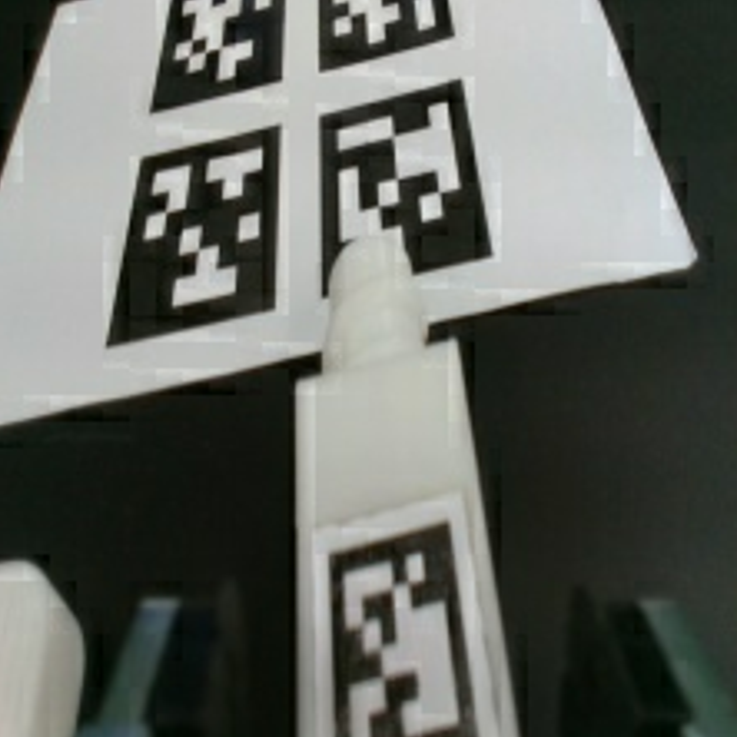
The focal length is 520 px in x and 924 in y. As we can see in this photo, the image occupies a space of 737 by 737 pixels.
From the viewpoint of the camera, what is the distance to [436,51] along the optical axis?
0.183 m

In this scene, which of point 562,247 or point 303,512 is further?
point 562,247

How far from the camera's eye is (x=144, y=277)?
15.9 centimetres

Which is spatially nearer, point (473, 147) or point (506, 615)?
point (506, 615)

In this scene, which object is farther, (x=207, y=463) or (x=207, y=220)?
(x=207, y=220)

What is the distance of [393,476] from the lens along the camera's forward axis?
3.43 inches

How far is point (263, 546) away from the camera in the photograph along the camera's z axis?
120 millimetres

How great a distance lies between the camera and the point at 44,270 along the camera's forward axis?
0.166 metres

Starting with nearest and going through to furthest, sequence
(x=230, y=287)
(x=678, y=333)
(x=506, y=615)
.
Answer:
(x=506, y=615) < (x=678, y=333) < (x=230, y=287)

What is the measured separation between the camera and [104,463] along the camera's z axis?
135 millimetres

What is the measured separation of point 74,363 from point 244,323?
0.048m

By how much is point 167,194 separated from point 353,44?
0.072 meters

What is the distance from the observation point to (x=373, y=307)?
4.23 inches

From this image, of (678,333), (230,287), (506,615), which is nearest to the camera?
(506,615)

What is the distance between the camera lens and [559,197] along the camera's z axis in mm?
149

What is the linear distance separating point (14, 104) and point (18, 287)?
0.067 m

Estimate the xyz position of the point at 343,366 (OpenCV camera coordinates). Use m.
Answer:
(-0.005, 0.000, 0.104)

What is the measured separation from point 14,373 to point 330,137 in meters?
0.101

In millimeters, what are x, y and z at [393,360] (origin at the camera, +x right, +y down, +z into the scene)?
(5, -1, 96)

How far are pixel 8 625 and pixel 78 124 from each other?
13.1 cm

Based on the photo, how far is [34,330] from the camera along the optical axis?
0.513 ft

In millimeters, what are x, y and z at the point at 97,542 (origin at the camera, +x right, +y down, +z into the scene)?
(-64, 23, 126)

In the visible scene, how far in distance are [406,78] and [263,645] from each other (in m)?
0.118
